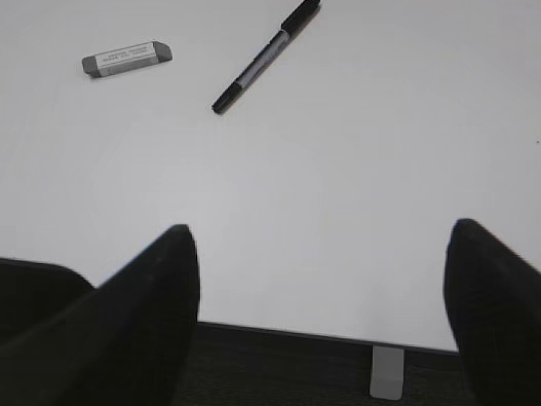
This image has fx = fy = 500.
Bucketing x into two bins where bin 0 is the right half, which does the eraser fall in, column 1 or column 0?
column 1
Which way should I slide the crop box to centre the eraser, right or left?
left
